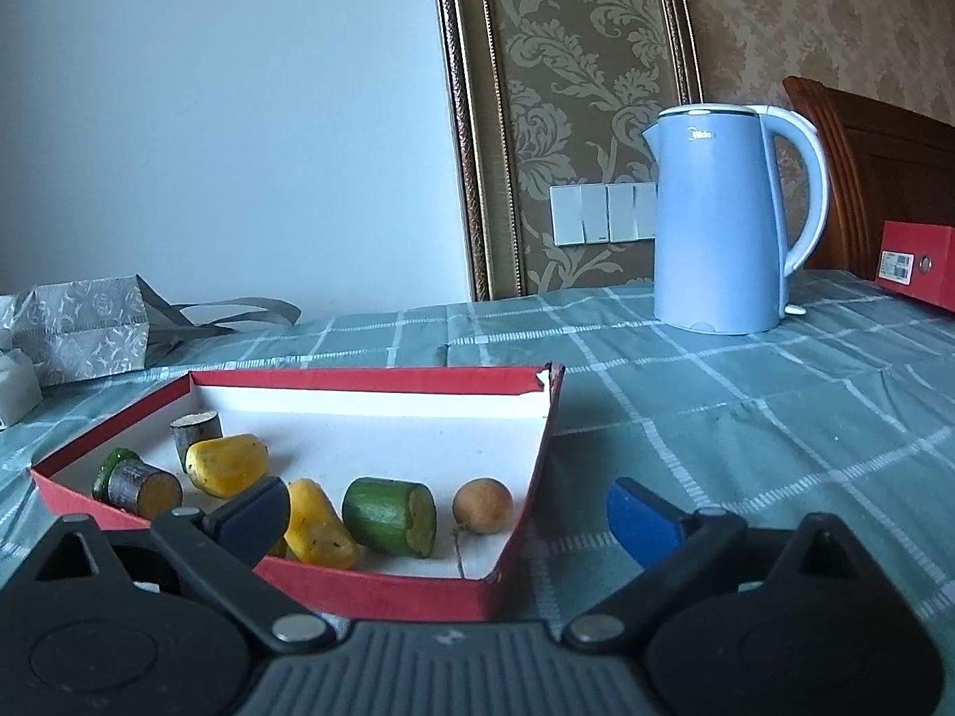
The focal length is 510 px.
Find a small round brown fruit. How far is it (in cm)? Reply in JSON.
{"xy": [483, 501], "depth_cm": 22.1}
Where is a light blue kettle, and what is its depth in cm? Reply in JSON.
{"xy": [725, 261], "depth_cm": 44.3}
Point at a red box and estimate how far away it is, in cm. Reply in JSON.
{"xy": [441, 428], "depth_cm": 33.2}
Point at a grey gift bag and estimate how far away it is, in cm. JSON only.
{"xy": [100, 326], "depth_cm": 52.6}
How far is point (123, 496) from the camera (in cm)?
23.5
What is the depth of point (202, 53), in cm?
67.0
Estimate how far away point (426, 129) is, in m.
0.720
